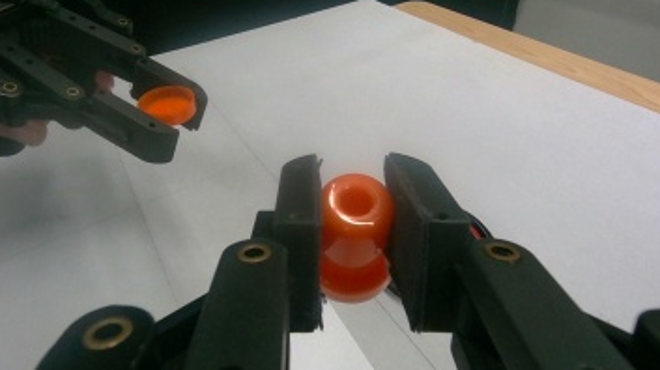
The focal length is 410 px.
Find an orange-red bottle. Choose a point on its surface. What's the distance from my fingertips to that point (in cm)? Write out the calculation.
Where the fingertips would meet: at (349, 189), depth: about 11.2 cm
Orange-red bottle: at (358, 199), depth: about 9.5 cm
Forward = object depth - fingertip depth = 9.5 - 11.2 = -1.7 cm
Right of the fingertips: about 0.1 cm
Down from the fingertips: about 0.1 cm
Straight-line distance = sqrt(forward^2 + right^2 + down^2) = sqrt((-1.7)^2 + 0.1^2 + 0.1^2) = 1.7 cm
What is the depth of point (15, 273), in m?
0.244
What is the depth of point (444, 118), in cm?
34.6
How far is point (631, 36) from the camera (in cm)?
135.6
